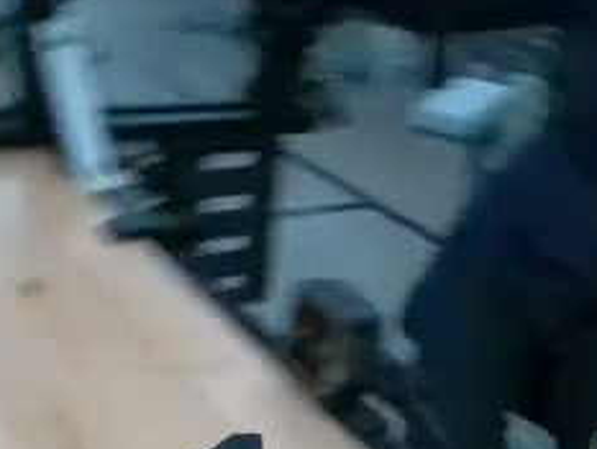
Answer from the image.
Operator: Please tell me whether the spot at [344, 427] or the spot at [283, 42] is farther from the camera.
Robot: the spot at [283, 42]
Operator: Which is further into the scene, the spot at [144, 114] or the spot at [206, 286]?
Robot: the spot at [144, 114]
Operator: Straight-line distance, the spot at [216, 234] to the spot at [283, 42]?
Robot: around 19.4 centimetres
Operator: Estimate depth: the spot at [216, 234].
Robot: around 82.4 centimetres
Operator: Depth to the spot at [219, 419], please.
Robot: around 38.7 centimetres
Operator: What is the distance between the spot at [206, 286] and the spot at [144, 114], measured point to point?
Robot: around 32.0 centimetres
Operator: How far does the spot at [224, 352] lie from the point of view of this shot?
Robot: around 44.5 centimetres
